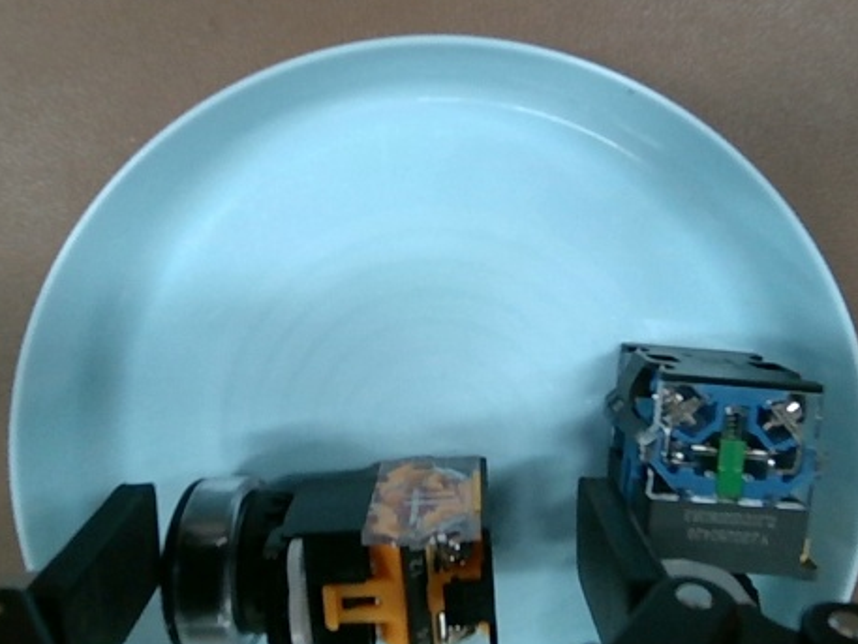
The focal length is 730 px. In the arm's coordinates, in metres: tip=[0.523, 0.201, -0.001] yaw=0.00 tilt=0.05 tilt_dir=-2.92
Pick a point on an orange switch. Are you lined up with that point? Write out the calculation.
Orange switch: at (374, 562)
Going straight down, the gripper lands at: (371, 497)
Error right in the picture ~ 0.003 m
Error up in the picture ~ -0.001 m
Picture right, in the arm's axes = (cos(yaw), sin(yaw)) = (cos(0.00), sin(0.00)) = (1.000, 0.000)
Picture up, in the arm's axes = (-sin(yaw), cos(yaw)) = (0.000, 1.000)
Move = error right * picture right + error up * picture up = 0.003 * (1.000, 0.000) + (-0.001) * (0.000, 1.000) = (0.003, -0.001) m
Target = tip + move = (0.523, 0.201) + (0.003, -0.001) = (0.526, 0.200) m
Length of the move = sqrt(0.003**2 + (-0.001)**2) = 0.003 m
Lined up (within 0.02 m)? 0.003 < 0.02, so yes
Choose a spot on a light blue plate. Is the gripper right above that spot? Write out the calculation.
Light blue plate: at (412, 235)
Going straight down, the gripper lands at: (371, 497)
Error right in the picture ~ 0.009 m
Error up in the picture ~ 0.058 m
Picture right, in the arm's axes = (cos(yaw), sin(yaw)) = (cos(0.00), sin(0.00)) = (1.000, 0.000)
Picture up, in the arm's axes = (-sin(yaw), cos(yaw)) = (0.000, 1.000)
Move = error right * picture right + error up * picture up = 0.009 * (1.000, 0.000) + 0.058 * (0.000, 1.000) = (0.009, 0.058) m
Target = tip + move = (0.523, 0.201) + (0.009, 0.058) = (0.532, 0.259) m
Length of the move = sqrt(0.009**2 + 0.058**2) = 0.059 m
Lined up (within 0.02 m)? 0.059 >= 0.02, so no
